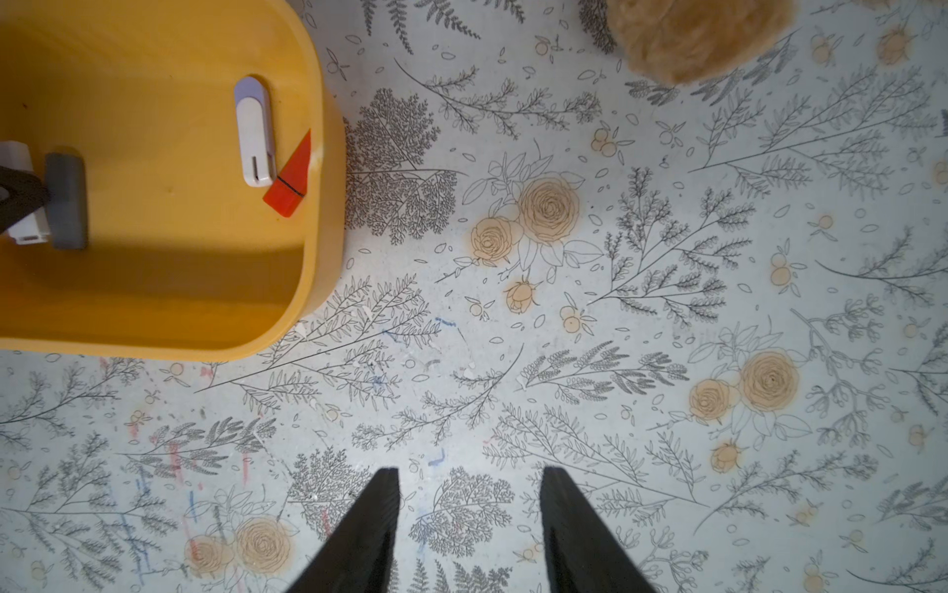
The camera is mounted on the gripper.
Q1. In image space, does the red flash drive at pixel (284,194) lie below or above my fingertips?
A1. Above

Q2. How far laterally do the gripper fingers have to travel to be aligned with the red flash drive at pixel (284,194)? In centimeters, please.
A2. Left by 11.6 cm

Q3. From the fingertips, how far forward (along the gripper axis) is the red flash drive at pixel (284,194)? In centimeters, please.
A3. ~14.6 cm

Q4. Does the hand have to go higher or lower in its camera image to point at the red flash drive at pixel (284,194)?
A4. Up

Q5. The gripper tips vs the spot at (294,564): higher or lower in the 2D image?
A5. Higher

